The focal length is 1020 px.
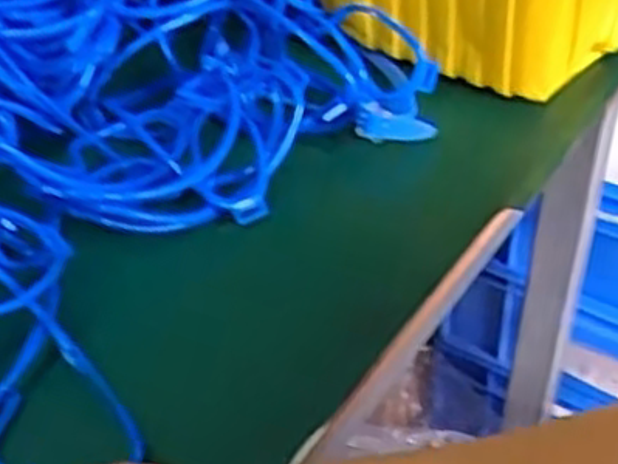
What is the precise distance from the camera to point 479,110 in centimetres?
63.3

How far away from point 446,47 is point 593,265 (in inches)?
14.82

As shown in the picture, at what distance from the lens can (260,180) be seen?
0.566 metres

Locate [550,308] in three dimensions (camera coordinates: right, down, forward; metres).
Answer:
(0.225, 0.071, 0.933)

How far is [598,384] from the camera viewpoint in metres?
1.022

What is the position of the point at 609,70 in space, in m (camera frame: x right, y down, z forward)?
(0.193, -0.104, 0.646)

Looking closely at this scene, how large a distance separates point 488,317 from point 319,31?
51.8 centimetres

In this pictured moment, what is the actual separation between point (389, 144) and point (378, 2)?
10.5 cm

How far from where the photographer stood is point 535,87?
0.610 meters

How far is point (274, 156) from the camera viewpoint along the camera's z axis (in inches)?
22.29

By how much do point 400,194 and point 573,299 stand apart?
398 millimetres

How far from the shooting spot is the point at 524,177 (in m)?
0.613

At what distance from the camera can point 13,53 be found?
0.576 m

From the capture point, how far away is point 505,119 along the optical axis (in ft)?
2.071

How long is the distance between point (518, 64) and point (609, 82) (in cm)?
7.4

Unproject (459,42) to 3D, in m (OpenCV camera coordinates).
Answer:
(0.091, -0.114, 0.616)

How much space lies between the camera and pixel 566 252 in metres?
0.904

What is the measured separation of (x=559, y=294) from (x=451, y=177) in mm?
360
